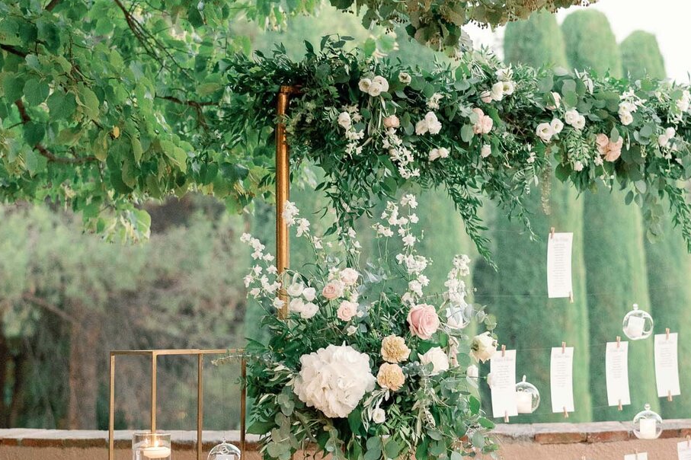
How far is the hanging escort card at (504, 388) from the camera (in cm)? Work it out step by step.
Opposite edges: (502, 348), (504, 419)
Real size ≈ 20.8 cm
Size in pixels = √((504 − 502)² + (419 − 348)²) = 71 px
Focal length ≈ 1480 px
Depth = focal length × real size / size in pixels = 1480 × 20.8 / 71 = 433.6 cm
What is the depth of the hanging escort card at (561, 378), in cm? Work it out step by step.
Opposite edges: (561, 345), (562, 413)
Real size ≈ 21.2 cm
Size in pixels = √((562 − 561)² + (413 − 345)²) = 68 px
Depth = focal length × real size / size in pixels = 1480 × 21.2 / 68 = 461.4 cm
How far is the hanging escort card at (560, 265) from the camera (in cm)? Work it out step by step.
Opposite edges: (560, 232), (559, 297)
Real size ≈ 20.4 cm
Size in pixels = √((560 − 559)² + (297 − 232)²) = 65 px
Depth = focal length × real size / size in pixels = 1480 × 20.4 / 65 = 464.5 cm
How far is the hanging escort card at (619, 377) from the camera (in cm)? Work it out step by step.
Opposite edges: (616, 339), (619, 407)
Real size ≈ 21.7 cm
Size in pixels = √((619 − 616)² + (407 − 339)²) = 68 px
Depth = focal length × real size / size in pixels = 1480 × 21.7 / 68 = 472.3 cm
